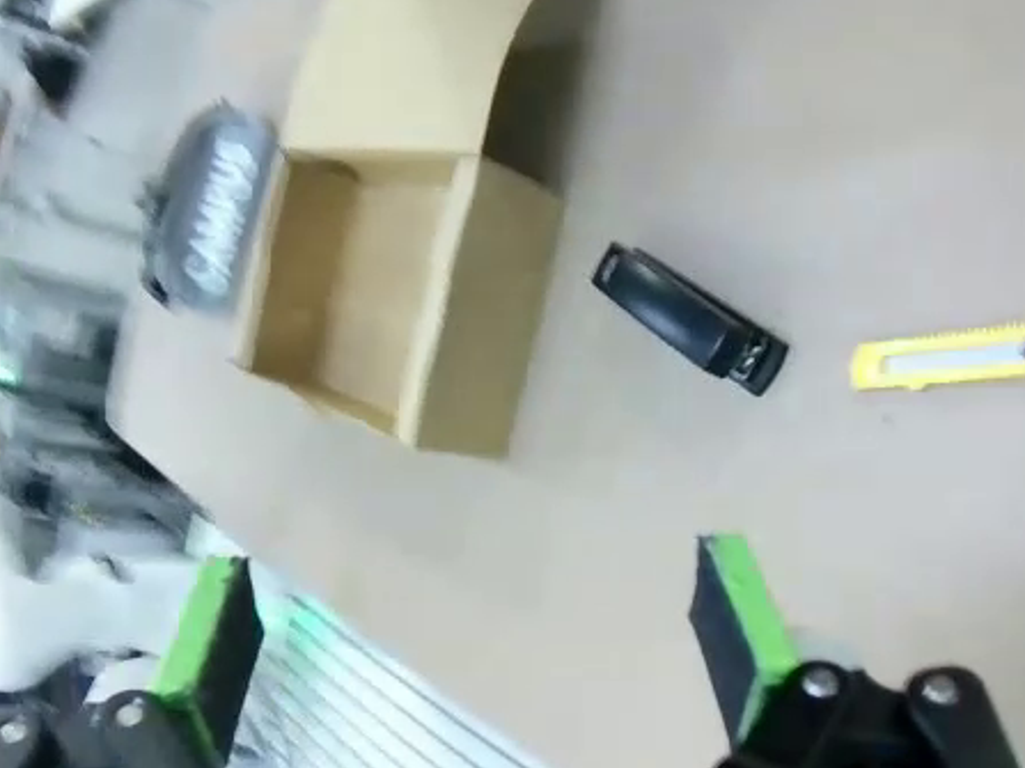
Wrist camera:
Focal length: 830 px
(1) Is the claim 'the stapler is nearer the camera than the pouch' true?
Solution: yes
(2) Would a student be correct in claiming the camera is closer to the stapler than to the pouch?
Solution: yes
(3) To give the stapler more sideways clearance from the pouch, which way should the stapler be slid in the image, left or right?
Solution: right
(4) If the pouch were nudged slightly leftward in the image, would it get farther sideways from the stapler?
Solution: yes
